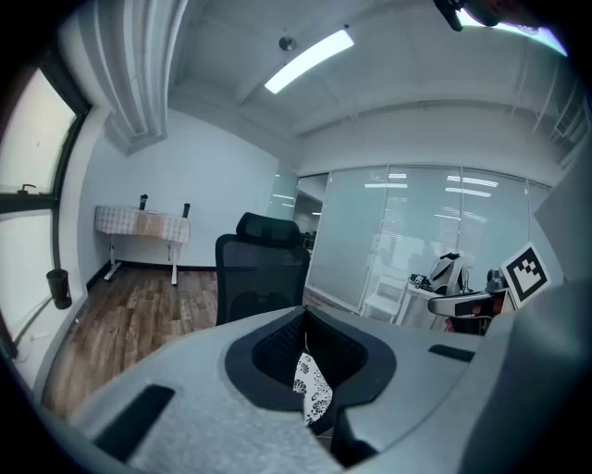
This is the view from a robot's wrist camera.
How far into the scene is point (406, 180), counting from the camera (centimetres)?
163.8 centimetres
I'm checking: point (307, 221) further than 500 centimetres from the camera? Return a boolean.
False
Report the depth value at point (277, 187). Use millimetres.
2824 millimetres
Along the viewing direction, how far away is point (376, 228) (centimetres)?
190.1 centimetres
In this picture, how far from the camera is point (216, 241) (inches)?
24.7 inches
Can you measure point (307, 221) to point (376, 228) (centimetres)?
150.5 centimetres
